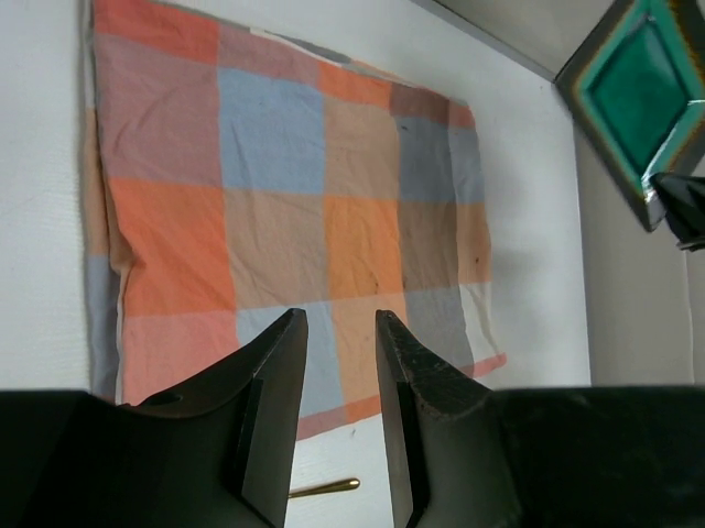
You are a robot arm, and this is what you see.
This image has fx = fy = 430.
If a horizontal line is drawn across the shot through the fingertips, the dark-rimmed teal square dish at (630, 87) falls above it.
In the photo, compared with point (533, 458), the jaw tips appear higher.
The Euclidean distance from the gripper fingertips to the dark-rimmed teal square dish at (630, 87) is 44.6 cm.
